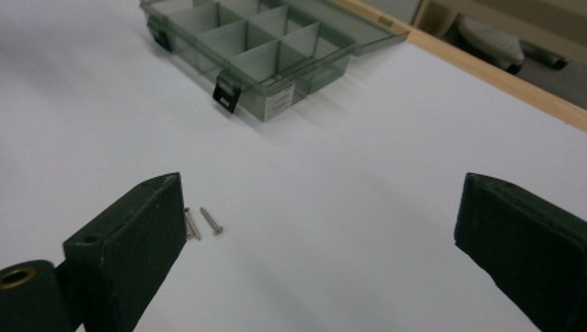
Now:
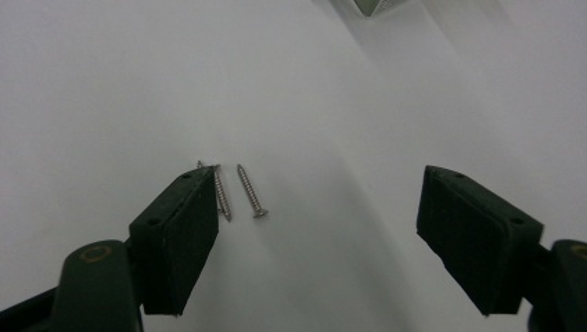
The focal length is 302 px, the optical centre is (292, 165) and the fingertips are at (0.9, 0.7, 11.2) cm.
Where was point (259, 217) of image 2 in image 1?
[218, 233]
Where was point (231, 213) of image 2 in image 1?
[201, 235]
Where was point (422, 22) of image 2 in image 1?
[296, 119]
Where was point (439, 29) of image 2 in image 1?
[307, 121]
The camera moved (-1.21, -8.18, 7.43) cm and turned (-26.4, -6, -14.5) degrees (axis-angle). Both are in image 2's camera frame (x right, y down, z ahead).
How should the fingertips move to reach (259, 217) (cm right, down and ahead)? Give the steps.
In image 1: (218, 233)
Lens distortion: small
Without the rotation = (218, 233) rotated by (26.4, 6, 14.5) degrees = (253, 76)
Disparity in y = 76 - 217 = -141 px
Pixels from centre = 76 - 165 = -89 px
Depth = (focal length * move down - pixels from centre * move ahead) / disparity = (302 * (-8.18) - (-89) * 7.43) / (-141) = (-2470.36 - (-661.27)) / (-141) = -1809.09 / (-141) = 12.8 cm
Right of the camera = (x - centre x) * depth / focal length = (259 - 292) * 12.8 / 302 = -1.4 cm
Down from the camera = (y - centre y) * depth / focal length = (217 - 165) * 12.8 / 302 = 2.2 cm
Offset = (right, down, depth) - fingertips = (-1.4, 2.2, 12.8) - (0.9, 0.7, 11.2) = (-2.3, 1.5, 1.6) cm
Is that point where the fingertips would close? no
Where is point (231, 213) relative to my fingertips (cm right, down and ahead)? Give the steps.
In image 1: (201, 235)
Lens distortion: small
Without the rotation = (201, 235) rotated by (26.4, 6, 14.5) degrees = (237, 74)
Disparity in y = 74 - 213 = -139 px
Pixels from centre = 74 - 165 = -91 px
Depth = (focal length * move down - pixels from centre * move ahead) / disparity = (302 * (-8.18) - (-91) * 7.43) / (-139) = (-2470.36 - (-676.13)) / (-139) = -1794.23 / (-139) = 12.9 cm
Right of the camera = (x - centre x) * depth / focal length = (231 - 292) * 12.9 / 302 = -2.6 cm
Down from the camera = (y - centre y) * depth / focal length = (213 - 165) * 12.9 / 302 = 2.1 cm
Offset = (right, down, depth) - fingertips = (-2.6, 2.1, 12.9) - (0.9, 0.7, 11.2) = (-3.5, 1.4, 1.7) cm
Is that point where the fingertips would close? no
